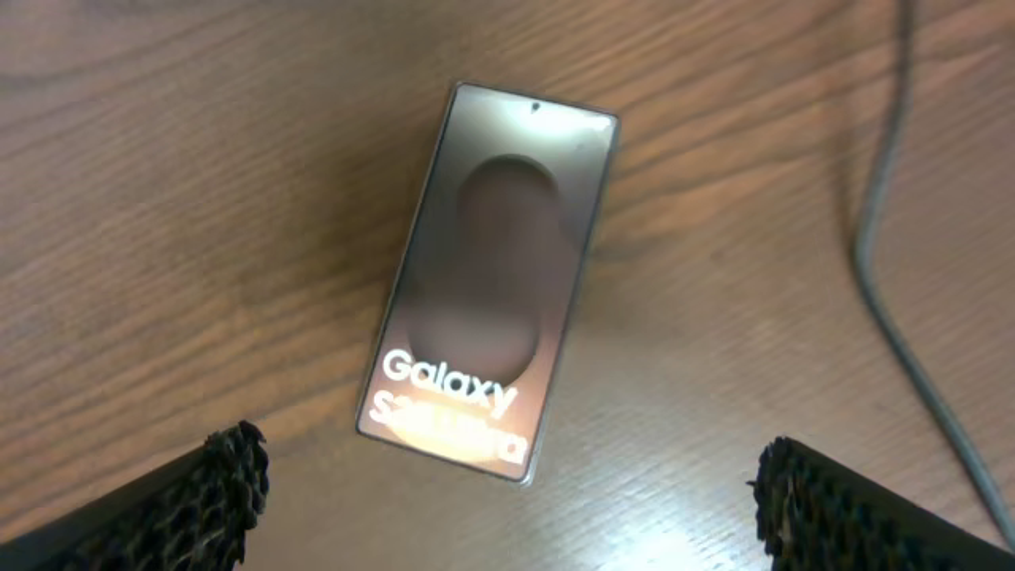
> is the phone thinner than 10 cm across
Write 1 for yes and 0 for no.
1
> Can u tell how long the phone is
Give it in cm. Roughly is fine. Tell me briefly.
In real life, the phone is about 16 cm long.
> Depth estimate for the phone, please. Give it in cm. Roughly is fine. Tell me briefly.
The camera sees the phone at a depth of 22 cm.
